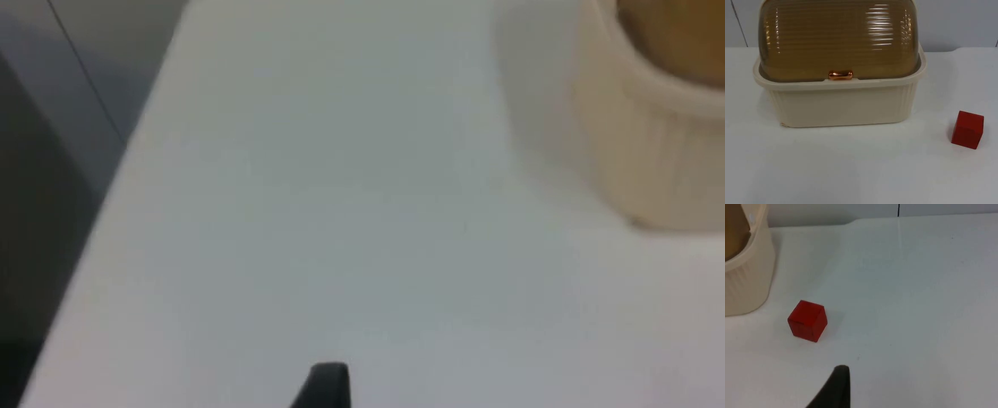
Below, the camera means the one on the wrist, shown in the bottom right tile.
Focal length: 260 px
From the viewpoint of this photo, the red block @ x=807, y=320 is 428 mm away.
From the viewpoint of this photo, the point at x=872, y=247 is 626 mm away.
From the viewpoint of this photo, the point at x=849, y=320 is 482 mm away.
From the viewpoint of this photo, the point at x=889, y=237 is 647 mm away.
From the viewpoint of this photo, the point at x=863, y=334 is 459 mm away.
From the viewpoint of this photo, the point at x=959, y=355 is 422 mm away.
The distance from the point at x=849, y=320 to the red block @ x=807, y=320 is 84 mm.
